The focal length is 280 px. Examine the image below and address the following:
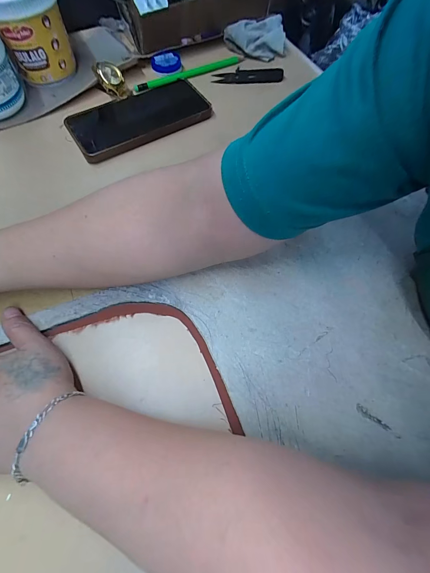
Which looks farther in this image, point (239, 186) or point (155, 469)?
point (239, 186)

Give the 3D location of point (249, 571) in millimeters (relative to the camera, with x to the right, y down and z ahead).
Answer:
(14, 112, 110)

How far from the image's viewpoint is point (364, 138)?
6.07 inches

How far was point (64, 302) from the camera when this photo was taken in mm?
251

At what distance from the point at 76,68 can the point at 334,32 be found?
1.617 ft

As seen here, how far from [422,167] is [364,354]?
0.483 ft

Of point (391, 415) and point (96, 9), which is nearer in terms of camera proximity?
point (391, 415)

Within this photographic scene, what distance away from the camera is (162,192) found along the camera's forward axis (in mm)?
208

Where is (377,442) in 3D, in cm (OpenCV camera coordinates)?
(12.0, 11.5, 20.6)

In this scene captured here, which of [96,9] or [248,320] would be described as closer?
[248,320]

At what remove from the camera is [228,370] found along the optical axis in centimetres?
22.7

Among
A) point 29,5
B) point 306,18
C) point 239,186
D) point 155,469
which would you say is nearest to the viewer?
point 155,469

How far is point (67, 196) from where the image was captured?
322 millimetres

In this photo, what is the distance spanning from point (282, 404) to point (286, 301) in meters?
0.09

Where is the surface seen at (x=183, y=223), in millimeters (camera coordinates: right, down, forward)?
(-23, -47, 211)

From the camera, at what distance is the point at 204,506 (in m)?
0.13

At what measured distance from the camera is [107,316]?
247 mm

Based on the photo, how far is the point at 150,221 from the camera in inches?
8.14

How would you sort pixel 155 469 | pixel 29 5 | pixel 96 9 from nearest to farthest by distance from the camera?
pixel 155 469 → pixel 29 5 → pixel 96 9

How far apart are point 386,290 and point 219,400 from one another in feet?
0.60

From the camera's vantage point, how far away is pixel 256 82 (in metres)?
0.39

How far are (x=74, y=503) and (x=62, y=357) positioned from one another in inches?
4.02

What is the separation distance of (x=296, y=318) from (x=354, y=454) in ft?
0.35
